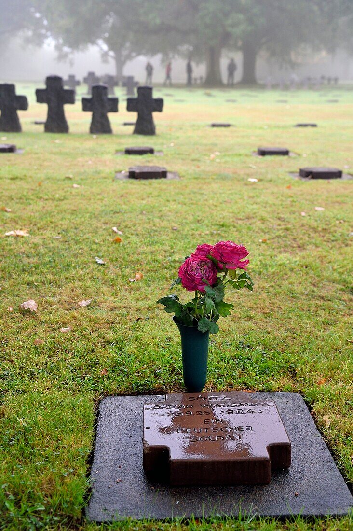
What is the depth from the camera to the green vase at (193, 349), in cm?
226.4
